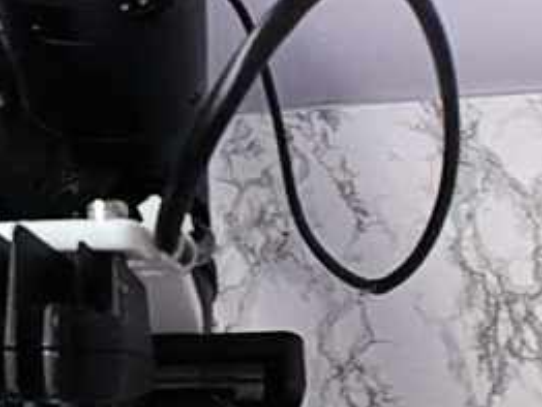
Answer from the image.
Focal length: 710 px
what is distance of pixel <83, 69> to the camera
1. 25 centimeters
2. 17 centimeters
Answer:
2. 17 centimeters
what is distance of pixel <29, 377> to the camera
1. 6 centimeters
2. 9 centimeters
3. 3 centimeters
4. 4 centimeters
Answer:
2. 9 centimeters
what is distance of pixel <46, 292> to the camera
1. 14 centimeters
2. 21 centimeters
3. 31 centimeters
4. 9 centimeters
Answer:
4. 9 centimeters
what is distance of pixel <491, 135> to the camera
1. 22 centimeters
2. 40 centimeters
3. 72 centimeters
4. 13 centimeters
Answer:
3. 72 centimeters
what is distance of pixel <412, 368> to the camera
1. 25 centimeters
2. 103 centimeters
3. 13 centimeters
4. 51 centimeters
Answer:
4. 51 centimeters
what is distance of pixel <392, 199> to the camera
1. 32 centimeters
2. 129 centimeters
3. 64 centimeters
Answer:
3. 64 centimeters
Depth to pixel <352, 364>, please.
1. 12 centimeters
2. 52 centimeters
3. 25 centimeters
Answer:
2. 52 centimeters
